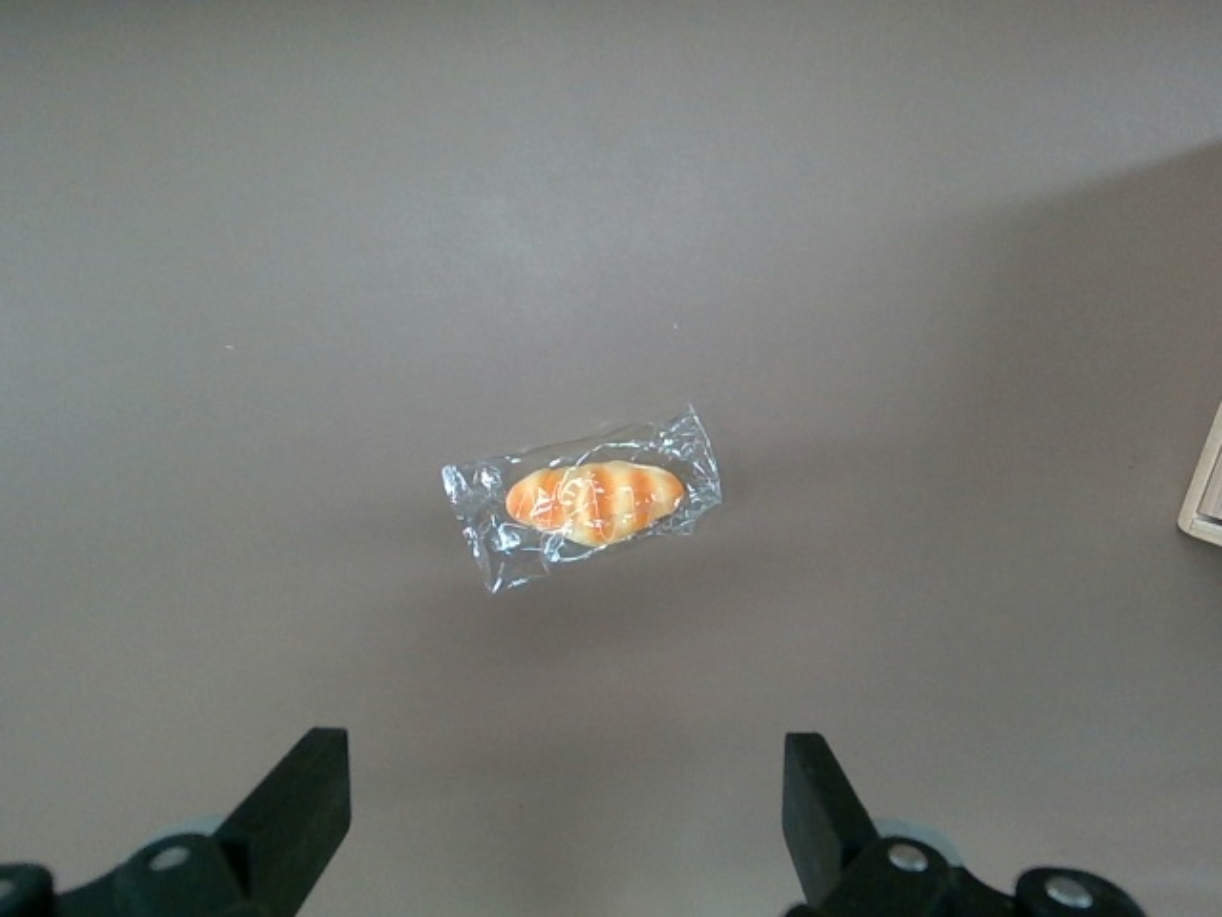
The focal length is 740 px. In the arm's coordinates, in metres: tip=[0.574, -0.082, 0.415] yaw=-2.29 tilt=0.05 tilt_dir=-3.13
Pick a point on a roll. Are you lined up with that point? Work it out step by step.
Roll: pixel (590, 503)
Where the gripper would land: (577, 428)
Offset right in the image ≈ 0.009 m
Offset up in the image ≈ -0.052 m
Image right, in the arm's axes = (cos(yaw), sin(yaw)) = (cos(-2.29), sin(-2.29)) = (-0.659, -0.752)
Image up, in the arm's axes = (-sin(yaw), cos(yaw)) = (0.752, -0.659)
Move = offset right * image right + offset up * image up = 0.009 * (-0.659, -0.752) + (-0.052) * (0.752, -0.659) = (-0.045, 0.028) m
New position = tip + move = (0.574, -0.082) + (-0.045, 0.028) = (0.529, -0.054) m
Length of the move = sqrt((-0.045)^2 + 0.028^2) = 0.053 m
Lined up (within 0.02 m)? 0.053 >= 0.02, so no
